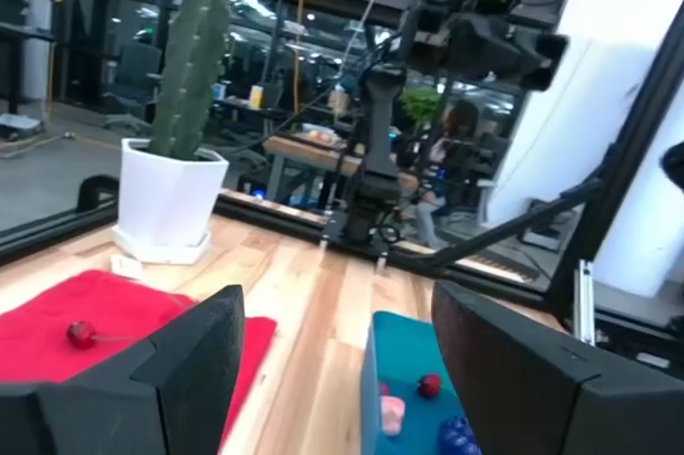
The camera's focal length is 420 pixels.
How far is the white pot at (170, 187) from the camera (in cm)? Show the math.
Actual size ≈ 11.6 cm
Edge pixels: (119, 196), (211, 211)
Apparent size = √((211 − 119)² + (211 − 196)²) = 93 px
Depth = focal length × actual size ÷ apparent size = 420 × 11.6 ÷ 93 = 52.4 cm
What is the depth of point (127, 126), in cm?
493.5
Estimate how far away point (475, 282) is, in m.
0.752
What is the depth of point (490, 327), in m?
0.078
